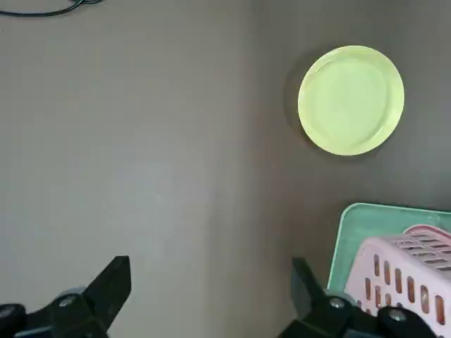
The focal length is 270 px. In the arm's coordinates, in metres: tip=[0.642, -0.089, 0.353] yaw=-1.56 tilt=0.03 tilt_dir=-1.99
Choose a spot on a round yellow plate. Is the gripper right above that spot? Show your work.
Round yellow plate: at (351, 91)
Where the gripper would land: (219, 173)
Error right in the picture ≈ 0.235 m
Error up in the picture ≈ 0.146 m
Picture right, in the arm's axes = (cos(yaw), sin(yaw)) = (cos(-1.56), sin(-1.56)) = (0.011, -1.000)
Picture up, in the arm's axes = (-sin(yaw), cos(yaw)) = (1.000, 0.011)
Move = error right × picture right + error up × picture up = 0.235 × (0.011, -1.000) + 0.146 × (1.000, 0.011) = (0.149, -0.233) m
Goal = tip + move = (0.642, -0.089) + (0.149, -0.233) = (0.791, -0.322) m
Distance to move = √(0.149² + (-0.233)²) = 0.277 m
Lined up (within 0.02 m)? 0.277 ≥ 0.02, so no
